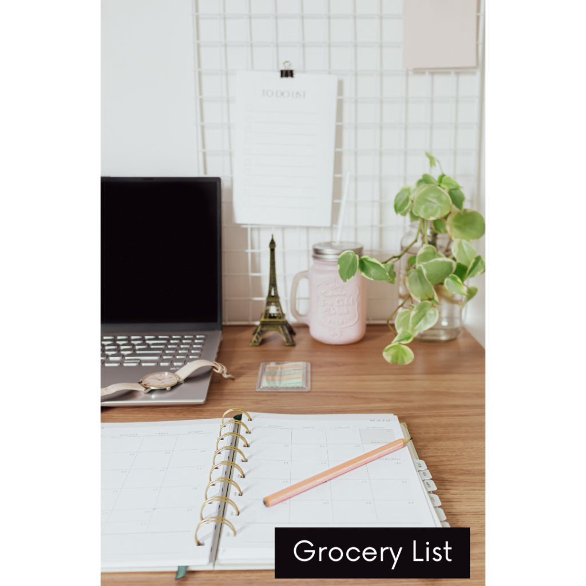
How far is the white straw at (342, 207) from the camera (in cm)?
89.1
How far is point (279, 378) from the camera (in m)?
0.764
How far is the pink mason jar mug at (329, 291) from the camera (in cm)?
89.8
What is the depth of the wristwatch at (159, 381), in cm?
70.3
